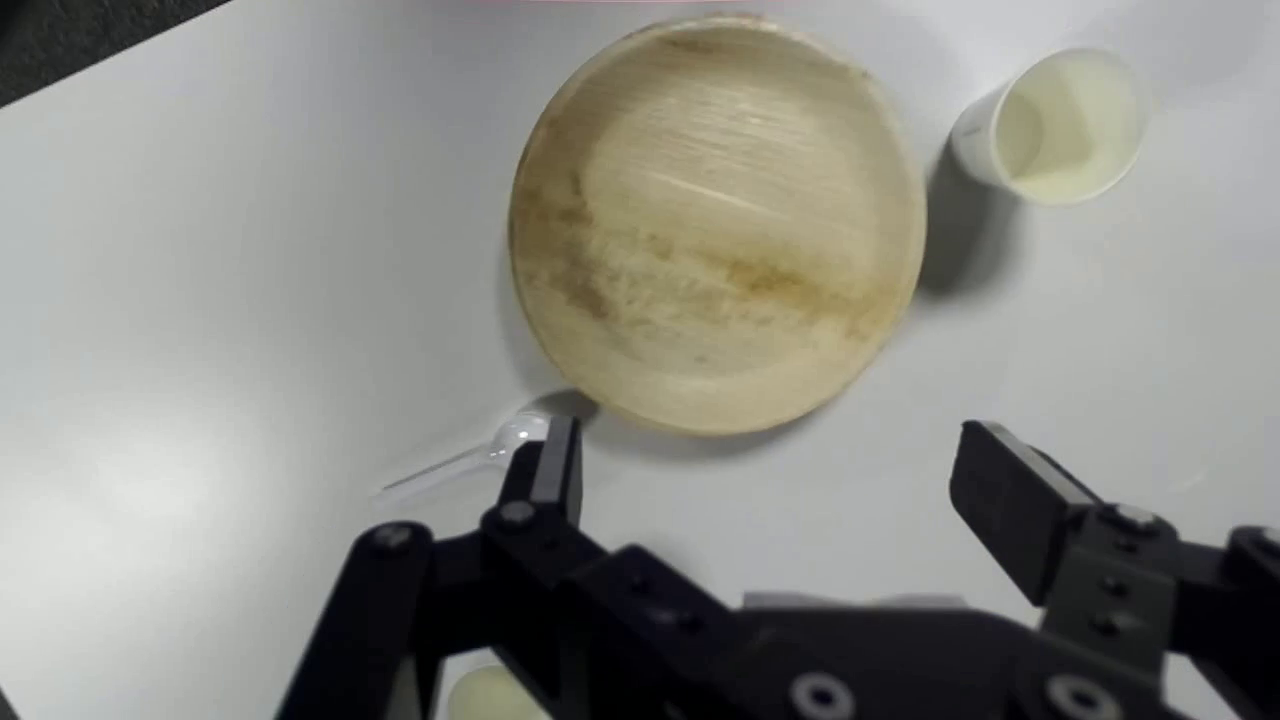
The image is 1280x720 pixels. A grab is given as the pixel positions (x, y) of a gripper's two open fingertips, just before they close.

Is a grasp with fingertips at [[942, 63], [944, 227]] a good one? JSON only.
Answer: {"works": false, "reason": "misses"}

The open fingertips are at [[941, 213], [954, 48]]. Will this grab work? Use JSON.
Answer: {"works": false, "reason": "slips"}

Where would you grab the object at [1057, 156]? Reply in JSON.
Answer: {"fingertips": [[1046, 214], [1047, 45]]}

